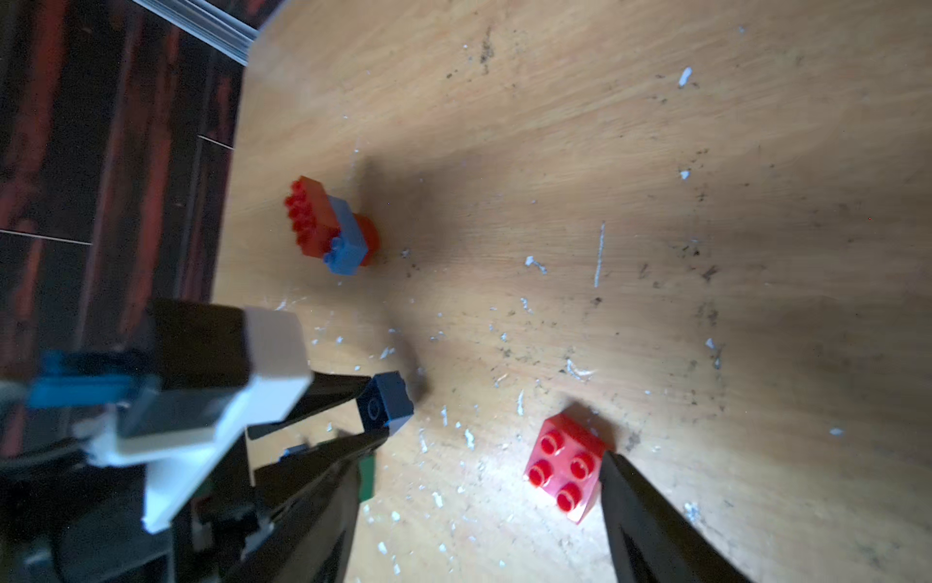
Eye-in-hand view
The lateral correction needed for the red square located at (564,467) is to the right.
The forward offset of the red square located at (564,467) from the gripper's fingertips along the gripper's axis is 39 mm.
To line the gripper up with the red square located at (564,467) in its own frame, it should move 42 mm to the right and 48 mm down.
